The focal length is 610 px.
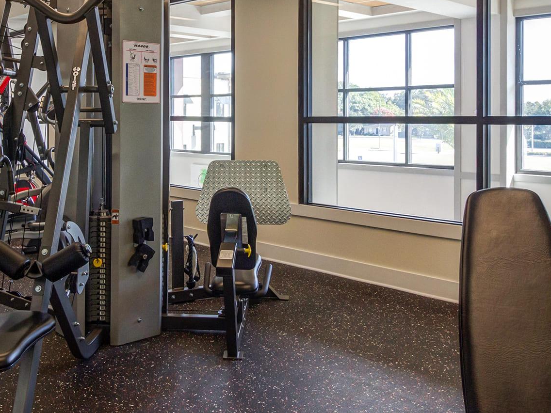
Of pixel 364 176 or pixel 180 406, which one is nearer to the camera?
pixel 180 406

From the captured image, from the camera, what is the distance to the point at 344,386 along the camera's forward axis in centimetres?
273

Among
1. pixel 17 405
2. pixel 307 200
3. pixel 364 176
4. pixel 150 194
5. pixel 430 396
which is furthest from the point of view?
pixel 364 176

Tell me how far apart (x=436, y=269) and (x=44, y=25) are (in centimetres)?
290

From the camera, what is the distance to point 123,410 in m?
2.40

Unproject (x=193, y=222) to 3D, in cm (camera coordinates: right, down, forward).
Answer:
(-81, 15, 585)

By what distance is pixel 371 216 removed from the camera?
4.48 meters

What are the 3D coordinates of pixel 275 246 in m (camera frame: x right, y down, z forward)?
(-0.02, 0.33, 5.08)

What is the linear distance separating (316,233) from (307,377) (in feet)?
6.97

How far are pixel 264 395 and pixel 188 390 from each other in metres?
0.32

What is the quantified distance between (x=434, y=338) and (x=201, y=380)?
1344 mm

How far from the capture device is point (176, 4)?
6.49 meters

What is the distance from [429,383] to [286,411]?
27.7 inches

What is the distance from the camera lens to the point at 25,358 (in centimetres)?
215

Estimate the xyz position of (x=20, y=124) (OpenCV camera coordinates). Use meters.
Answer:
(-1.62, -0.52, 3.69)

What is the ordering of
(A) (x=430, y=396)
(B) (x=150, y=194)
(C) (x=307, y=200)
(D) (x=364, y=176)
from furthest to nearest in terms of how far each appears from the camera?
(D) (x=364, y=176) → (C) (x=307, y=200) → (B) (x=150, y=194) → (A) (x=430, y=396)

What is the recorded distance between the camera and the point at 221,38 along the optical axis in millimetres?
8100

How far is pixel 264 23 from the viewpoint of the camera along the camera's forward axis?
4946mm

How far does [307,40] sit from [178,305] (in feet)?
7.62

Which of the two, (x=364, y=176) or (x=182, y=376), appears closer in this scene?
(x=182, y=376)

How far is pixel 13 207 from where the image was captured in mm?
3699

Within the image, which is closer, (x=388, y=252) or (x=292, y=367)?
(x=292, y=367)

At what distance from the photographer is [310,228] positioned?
16.0 ft
